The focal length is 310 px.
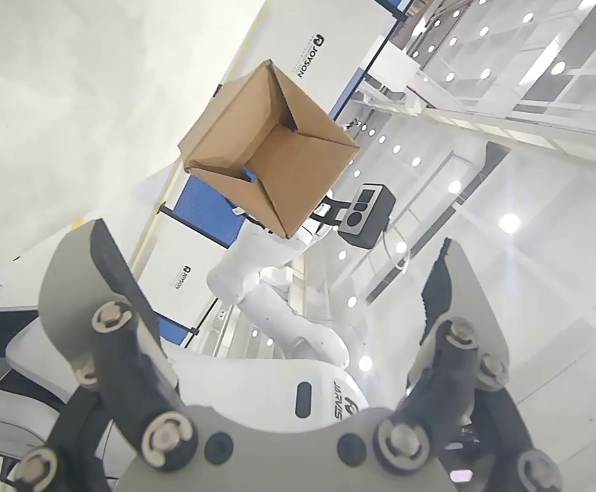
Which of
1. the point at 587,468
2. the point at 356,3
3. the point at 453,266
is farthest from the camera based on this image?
the point at 587,468

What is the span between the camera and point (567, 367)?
3799 mm

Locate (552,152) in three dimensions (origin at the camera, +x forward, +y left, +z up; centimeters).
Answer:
(466.3, -392.3, 143.8)

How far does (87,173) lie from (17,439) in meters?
0.402

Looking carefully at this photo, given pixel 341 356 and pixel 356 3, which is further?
pixel 356 3

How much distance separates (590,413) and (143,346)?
16.674ft

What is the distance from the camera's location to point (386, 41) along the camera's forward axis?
2758 millimetres

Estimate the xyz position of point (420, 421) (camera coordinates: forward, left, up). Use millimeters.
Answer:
(65, -25, -36)

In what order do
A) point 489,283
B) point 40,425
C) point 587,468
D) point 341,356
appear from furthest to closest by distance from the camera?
1. point 489,283
2. point 587,468
3. point 341,356
4. point 40,425

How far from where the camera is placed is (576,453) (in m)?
3.393

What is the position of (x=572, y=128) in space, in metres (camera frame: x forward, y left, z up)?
(3.875, -3.581, 1.514)

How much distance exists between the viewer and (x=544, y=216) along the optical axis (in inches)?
178.13

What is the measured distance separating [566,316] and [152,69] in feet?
16.844

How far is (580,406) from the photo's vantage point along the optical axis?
3543 mm

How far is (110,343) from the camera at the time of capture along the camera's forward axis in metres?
0.072

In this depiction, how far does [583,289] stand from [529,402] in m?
1.614

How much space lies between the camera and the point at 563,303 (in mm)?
3973

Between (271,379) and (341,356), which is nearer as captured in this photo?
(271,379)

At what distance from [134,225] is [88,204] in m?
2.836

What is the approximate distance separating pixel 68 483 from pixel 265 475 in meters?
0.046

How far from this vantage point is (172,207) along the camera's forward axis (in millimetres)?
3581

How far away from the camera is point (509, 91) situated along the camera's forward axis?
491.1cm

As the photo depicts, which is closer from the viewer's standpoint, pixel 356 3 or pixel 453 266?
pixel 453 266
